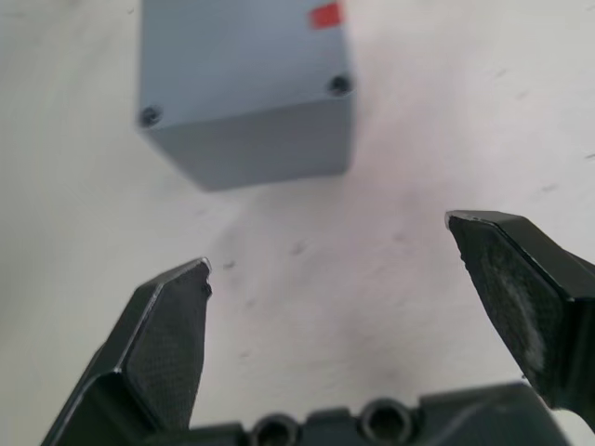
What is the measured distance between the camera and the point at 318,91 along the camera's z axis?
0.104m

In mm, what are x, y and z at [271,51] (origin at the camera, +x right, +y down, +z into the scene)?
(-8, -50, 108)

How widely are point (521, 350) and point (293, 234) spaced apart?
3.55 inches

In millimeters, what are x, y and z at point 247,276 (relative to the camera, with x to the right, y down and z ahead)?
(-20, 22, 143)

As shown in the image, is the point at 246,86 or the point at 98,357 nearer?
the point at 98,357

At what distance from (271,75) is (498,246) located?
0.075m

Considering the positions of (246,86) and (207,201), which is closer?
(246,86)

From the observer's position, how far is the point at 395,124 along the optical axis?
0.157m

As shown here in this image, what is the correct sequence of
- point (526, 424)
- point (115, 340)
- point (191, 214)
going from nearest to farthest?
point (526, 424) < point (115, 340) < point (191, 214)

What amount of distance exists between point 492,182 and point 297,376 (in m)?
0.109

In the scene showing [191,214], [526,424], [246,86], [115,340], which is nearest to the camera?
[526,424]

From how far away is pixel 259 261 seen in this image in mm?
145

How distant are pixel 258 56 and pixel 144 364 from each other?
0.287 ft

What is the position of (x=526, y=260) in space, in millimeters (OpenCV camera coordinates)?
(44, 8, 70)

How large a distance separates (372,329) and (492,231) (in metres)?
0.068

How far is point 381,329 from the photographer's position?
0.438 feet

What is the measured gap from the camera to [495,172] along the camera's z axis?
15.2 centimetres

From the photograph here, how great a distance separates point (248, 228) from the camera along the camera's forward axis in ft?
0.492

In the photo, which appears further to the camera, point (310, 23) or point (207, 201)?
point (207, 201)

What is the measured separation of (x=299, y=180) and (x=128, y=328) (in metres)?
0.099

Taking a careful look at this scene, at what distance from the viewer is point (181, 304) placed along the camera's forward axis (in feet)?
0.284

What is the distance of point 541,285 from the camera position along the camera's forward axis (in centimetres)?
6.5

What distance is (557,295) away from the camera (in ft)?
0.202
